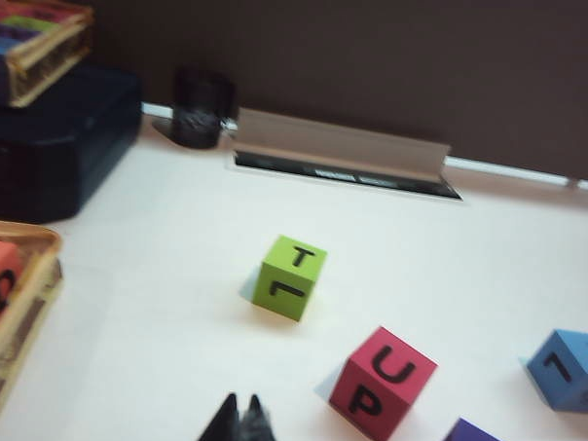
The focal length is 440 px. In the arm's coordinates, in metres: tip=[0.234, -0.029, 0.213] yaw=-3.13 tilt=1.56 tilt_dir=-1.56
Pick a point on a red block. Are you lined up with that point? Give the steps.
Red block: pixel (384, 384)
Where the gripper would land if lowered vertically: below the picture
Error right in the picture ~ 0.102 m
Error up in the picture ~ 0.149 m
Picture right, in the arm's axes = (cos(yaw), sin(yaw)) = (cos(-3.13), sin(-3.13)) = (-1.000, -0.012)
Picture up, in the arm's axes = (-sin(yaw), cos(yaw)) = (0.012, -1.000)
Move = error right * picture right + error up * picture up = 0.102 * (-1.000, -0.012) + 0.149 * (0.012, -1.000) = (-0.100, -0.150) m
Target = tip + move = (0.234, -0.029) + (-0.100, -0.150) = (0.134, -0.179) m
Length of the move = sqrt((-0.100)**2 + (-0.150)**2) = 0.180 m
Lined up (within 0.02 m)? 0.180 >= 0.02, so no
